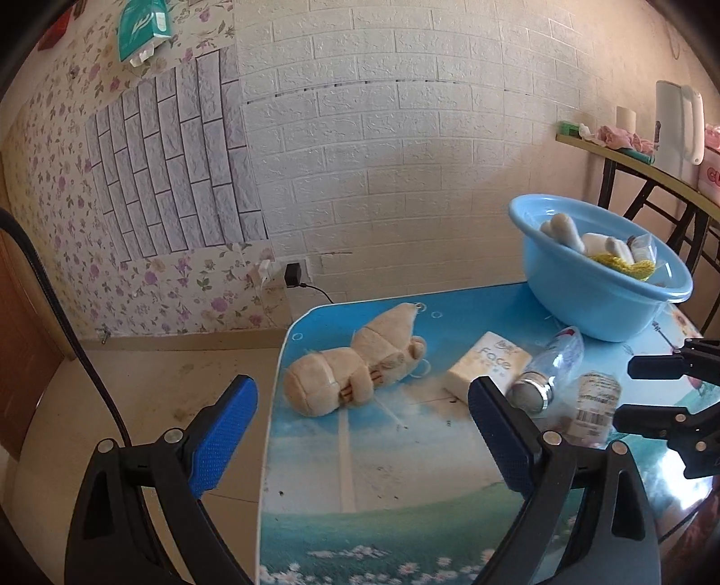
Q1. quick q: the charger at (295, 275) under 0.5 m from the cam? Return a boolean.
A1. false

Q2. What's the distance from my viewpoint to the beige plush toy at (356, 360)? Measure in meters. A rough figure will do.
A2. The beige plush toy at (356, 360) sits about 0.19 m away.

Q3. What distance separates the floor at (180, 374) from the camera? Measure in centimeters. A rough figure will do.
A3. Close to 92 cm.

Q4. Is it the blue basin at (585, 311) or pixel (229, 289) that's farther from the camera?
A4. I'd go with pixel (229, 289).

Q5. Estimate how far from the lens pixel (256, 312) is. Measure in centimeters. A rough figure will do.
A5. I'd estimate 93 cm.

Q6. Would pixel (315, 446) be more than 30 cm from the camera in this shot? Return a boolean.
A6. false

